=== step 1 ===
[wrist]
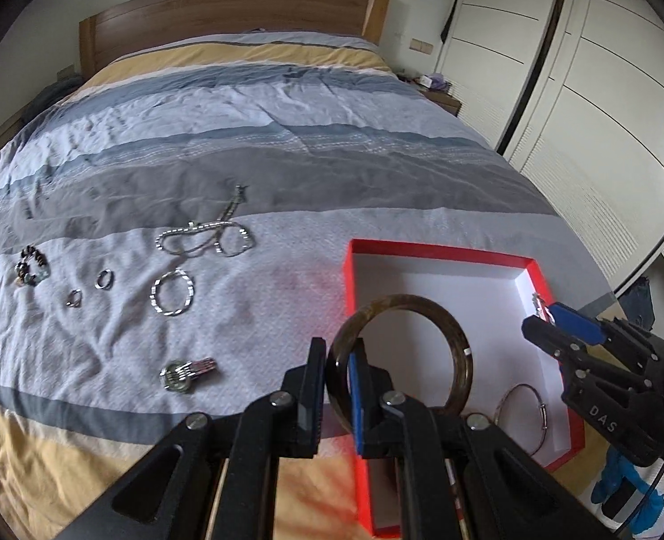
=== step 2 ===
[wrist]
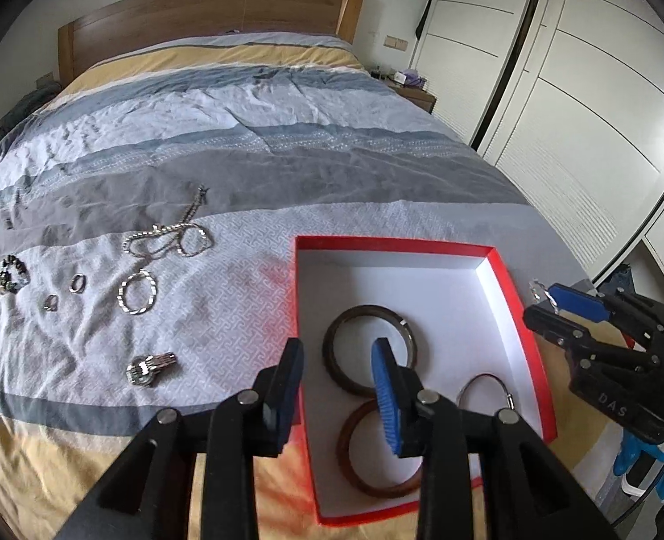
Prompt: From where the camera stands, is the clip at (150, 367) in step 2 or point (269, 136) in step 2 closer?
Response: I'd say the clip at (150, 367) in step 2.

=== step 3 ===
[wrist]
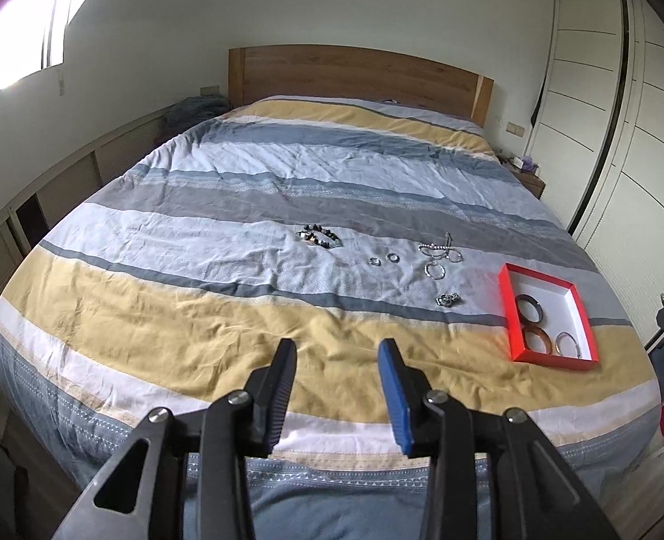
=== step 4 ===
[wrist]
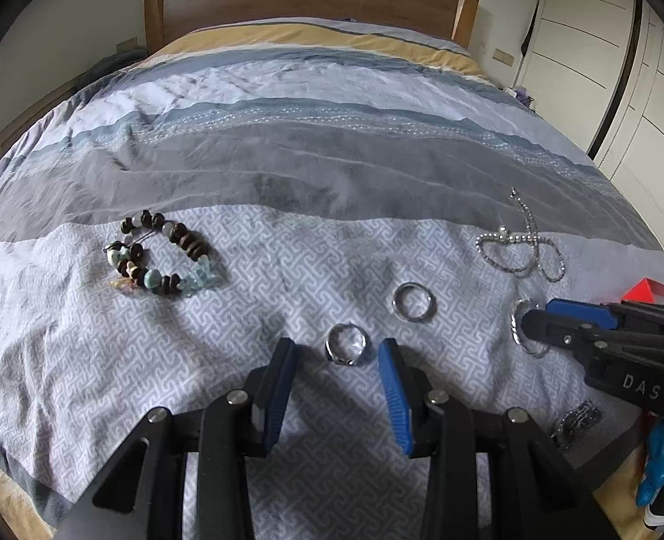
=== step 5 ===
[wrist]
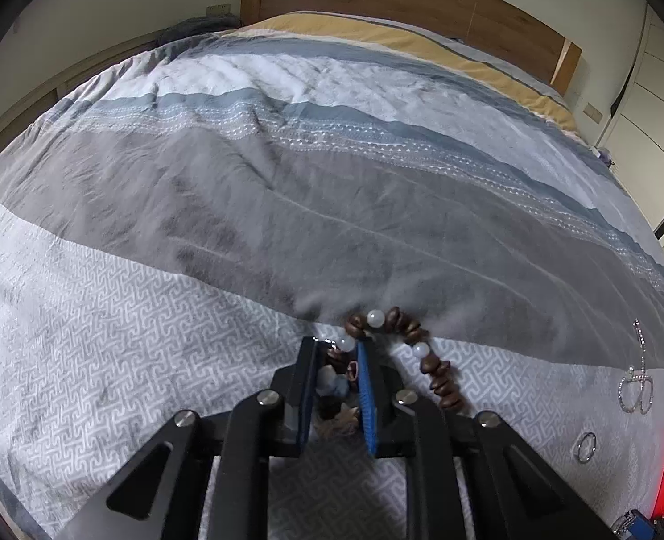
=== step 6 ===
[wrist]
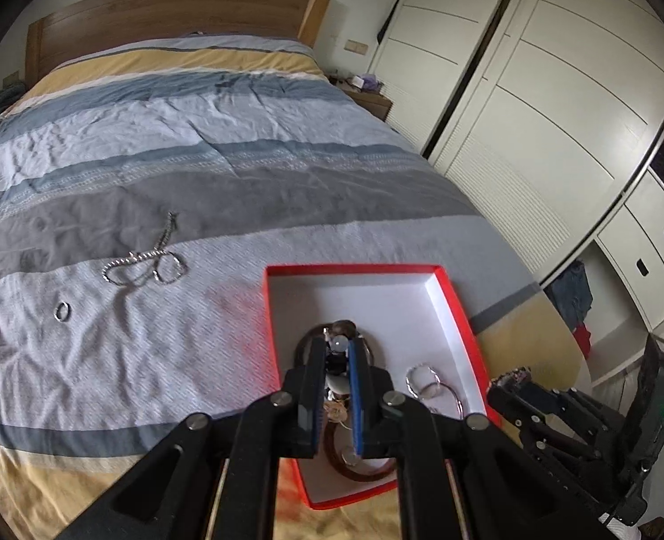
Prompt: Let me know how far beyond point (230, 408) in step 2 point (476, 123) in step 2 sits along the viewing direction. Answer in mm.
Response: Approximately 1093 mm.

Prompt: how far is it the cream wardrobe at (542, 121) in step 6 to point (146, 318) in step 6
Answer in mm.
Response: I get 1350 mm.

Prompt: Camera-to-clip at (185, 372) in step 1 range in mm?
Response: Approximately 164 mm.

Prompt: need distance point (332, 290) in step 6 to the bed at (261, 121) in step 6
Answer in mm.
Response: Close to 458 mm.

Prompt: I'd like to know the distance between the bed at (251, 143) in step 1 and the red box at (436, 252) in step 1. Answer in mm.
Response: About 307 mm.

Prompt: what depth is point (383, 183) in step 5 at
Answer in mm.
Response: The depth is 183 mm.

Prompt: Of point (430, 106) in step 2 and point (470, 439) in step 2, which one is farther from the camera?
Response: The more distant is point (430, 106) in step 2.

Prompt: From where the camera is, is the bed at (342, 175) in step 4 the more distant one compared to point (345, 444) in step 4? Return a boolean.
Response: True

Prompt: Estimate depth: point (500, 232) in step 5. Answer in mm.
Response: The camera is 173 mm from point (500, 232) in step 5.

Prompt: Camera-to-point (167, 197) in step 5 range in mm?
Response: That's 152 mm.

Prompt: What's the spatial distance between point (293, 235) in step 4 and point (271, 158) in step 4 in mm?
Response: Somewhere around 90 mm.

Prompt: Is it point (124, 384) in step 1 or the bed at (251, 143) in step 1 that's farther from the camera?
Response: I'd go with the bed at (251, 143) in step 1.

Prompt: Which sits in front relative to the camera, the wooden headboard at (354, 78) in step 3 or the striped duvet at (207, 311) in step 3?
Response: That would be the striped duvet.

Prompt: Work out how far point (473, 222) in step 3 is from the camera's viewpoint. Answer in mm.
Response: Maybe 651 mm.

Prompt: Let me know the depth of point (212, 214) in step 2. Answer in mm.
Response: I'd estimate 265 mm.

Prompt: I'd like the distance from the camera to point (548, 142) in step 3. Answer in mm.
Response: I'd say 1384 mm.

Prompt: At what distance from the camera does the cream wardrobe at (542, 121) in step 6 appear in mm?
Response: Around 754 mm.

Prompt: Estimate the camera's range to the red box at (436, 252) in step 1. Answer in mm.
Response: Close to 222 mm.

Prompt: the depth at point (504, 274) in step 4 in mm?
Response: That's 152 mm.

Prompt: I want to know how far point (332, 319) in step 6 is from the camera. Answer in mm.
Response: The camera is 267 mm from point (332, 319) in step 6.

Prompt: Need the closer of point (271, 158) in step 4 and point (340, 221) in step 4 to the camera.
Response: Point (340, 221) in step 4 is closer.

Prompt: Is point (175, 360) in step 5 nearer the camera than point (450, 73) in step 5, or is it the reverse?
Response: Point (175, 360) in step 5 is nearer.

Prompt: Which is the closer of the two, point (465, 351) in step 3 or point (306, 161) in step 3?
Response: Point (465, 351) in step 3 is closer to the camera.

